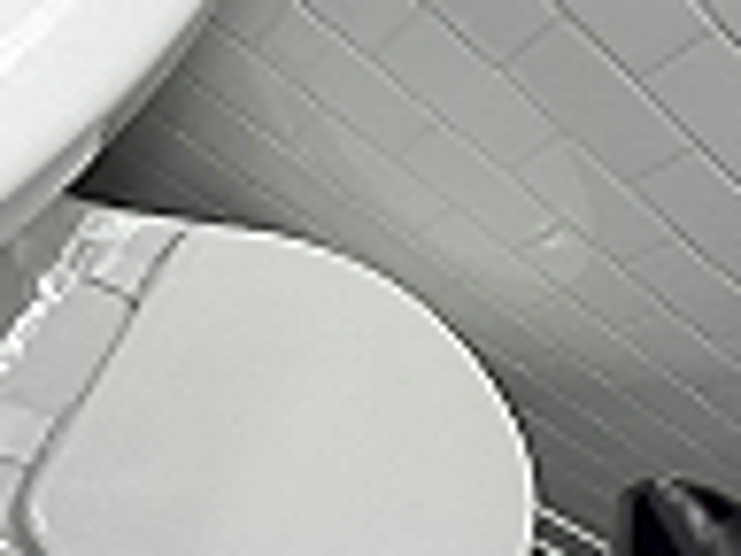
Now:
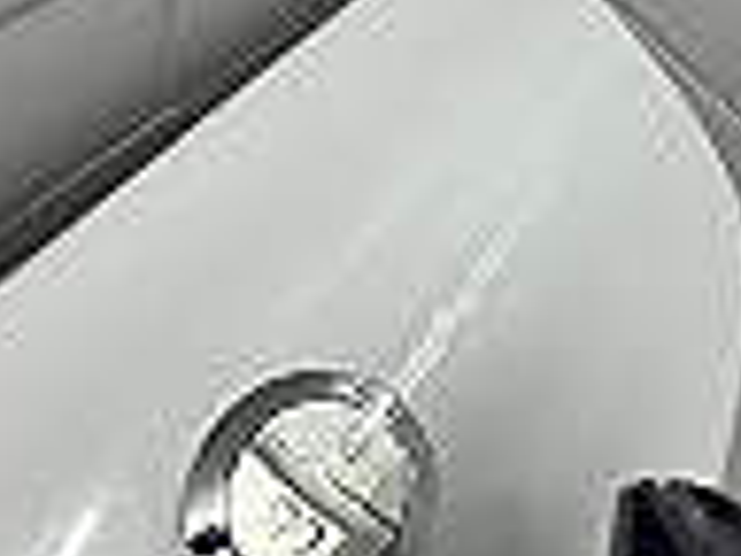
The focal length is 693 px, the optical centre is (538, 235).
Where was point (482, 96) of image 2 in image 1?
out of view
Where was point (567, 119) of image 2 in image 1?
out of view
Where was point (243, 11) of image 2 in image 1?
out of view
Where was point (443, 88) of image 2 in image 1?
out of view
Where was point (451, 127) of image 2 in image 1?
out of view
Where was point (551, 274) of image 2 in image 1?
out of view
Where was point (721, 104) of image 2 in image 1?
out of view
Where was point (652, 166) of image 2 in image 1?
out of view
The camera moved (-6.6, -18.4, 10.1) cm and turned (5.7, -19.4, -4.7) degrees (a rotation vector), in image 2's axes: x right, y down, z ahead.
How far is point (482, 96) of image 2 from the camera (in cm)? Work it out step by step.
In image 1: out of view, so can't triangulate
Depth ≈ 25.2 cm
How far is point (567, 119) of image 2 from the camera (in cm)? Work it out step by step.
In image 1: out of view, so can't triangulate
Depth ≈ 26.5 cm
